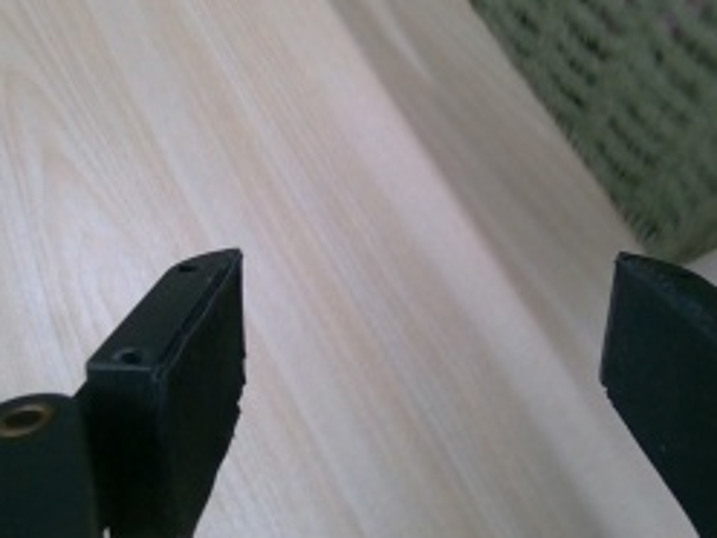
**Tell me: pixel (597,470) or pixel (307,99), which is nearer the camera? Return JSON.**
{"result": "pixel (597,470)"}

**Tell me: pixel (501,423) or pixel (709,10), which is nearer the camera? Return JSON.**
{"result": "pixel (709,10)"}

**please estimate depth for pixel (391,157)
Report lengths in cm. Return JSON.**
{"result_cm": 21.1}

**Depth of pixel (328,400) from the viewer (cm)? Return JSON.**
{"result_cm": 19.2}

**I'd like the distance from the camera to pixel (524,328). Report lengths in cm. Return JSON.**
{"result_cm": 19.0}

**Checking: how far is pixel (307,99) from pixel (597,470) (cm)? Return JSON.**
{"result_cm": 15.1}

